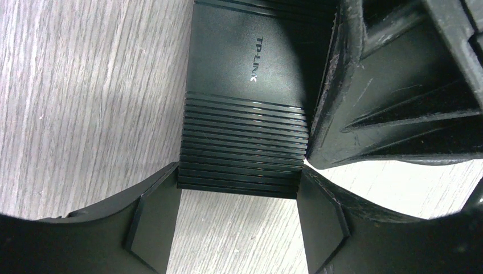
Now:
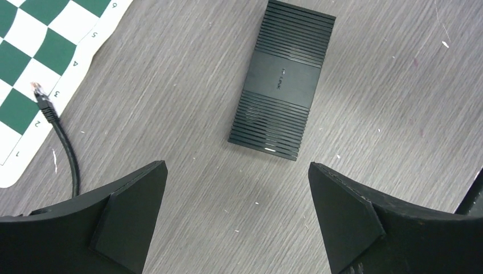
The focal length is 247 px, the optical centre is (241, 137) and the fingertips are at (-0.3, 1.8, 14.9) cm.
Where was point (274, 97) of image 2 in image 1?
[248, 98]
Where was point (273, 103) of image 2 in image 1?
[246, 109]
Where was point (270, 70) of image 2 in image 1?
[234, 45]
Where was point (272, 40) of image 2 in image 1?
out of view
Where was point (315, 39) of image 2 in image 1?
out of view
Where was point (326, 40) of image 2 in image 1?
out of view
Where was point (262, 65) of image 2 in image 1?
[218, 36]
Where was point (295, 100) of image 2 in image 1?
[288, 99]
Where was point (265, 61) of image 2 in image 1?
[221, 28]
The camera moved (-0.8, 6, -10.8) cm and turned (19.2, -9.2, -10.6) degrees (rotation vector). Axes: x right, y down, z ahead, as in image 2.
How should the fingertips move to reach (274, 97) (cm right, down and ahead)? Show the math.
Same point in image 1: (248, 98)
Lens distortion: small
Corrected for the turn = (248, 98) rotated by (-19.2, 9.2, 10.6) degrees = (288, 187)
Shift in y = 187 - 97 = 90 px
Pixels from centre = 187 - 137 = 50 px
Depth = (focal length × move down - pixels from centre × move ahead) / shift = (247 × 6 - 50 × (-10.8)) / 90 = (1482 - (-540)) / 90 = 2022 / 90 = 22.5 cm
Right of the camera = (x - centre x) × depth / focal length = (274 - 241) × 22.5 / 247 = 3.0 cm
Down from the camera = (y - centre y) × depth / focal length = (97 - 137) × 22.5 / 247 = -3.6 cm
From the fingertips = (right, down, depth) - fingertips = (3.0, -3.6, 22.5) - (-0.3, 1.8, 14.9) = (3.3, -5.4, 7.6) cm
Would closing now pinch that exact spot? no
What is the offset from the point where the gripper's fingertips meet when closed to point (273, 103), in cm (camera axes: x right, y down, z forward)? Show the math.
Same point in image 1: (246, 109)
Lens distortion: small
Corrected for the turn = (246, 109) rotated by (-19.2, 9.2, 10.6) degrees = (284, 198)
Shift in y = 198 - 103 = 95 px
Pixels from centre = 198 - 137 = 61 px
Depth = (focal length × move down - pixels from centre × move ahead) / shift = (247 × 6 - 61 × (-10.8)) / 95 = (1482 - (-658.8)) / 95 = 2140.8 / 95 = 22.5 cm
Right of the camera = (x - centre x) × depth / focal length = (273 - 241) × 22.5 / 247 = 2.9 cm
Down from the camera = (y - centre y) × depth / focal length = (103 - 137) × 22.5 / 247 = -3.1 cm
From the fingertips = (right, down, depth) - fingertips = (2.9, -3.1, 22.5) - (-0.3, 1.8, 14.9) = (3.2, -4.9, 7.6) cm
Would closing now pinch that exact spot? no
